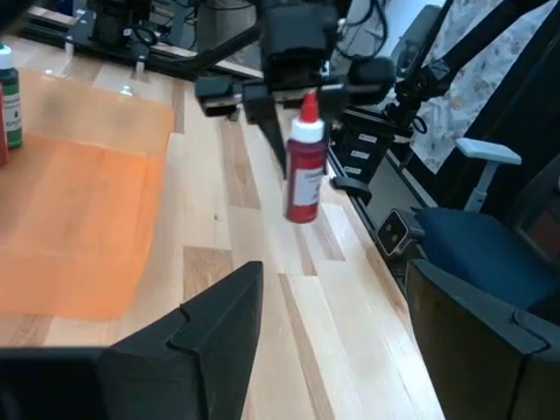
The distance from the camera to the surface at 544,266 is 110.6 cm.
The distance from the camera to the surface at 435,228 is 110.2 cm.
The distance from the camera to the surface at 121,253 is 33.2 cm.
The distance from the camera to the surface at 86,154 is 43.0 cm.
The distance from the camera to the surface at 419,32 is 305.6 cm.
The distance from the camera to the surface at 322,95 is 34.2 cm.
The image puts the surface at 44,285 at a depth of 24.6 cm.
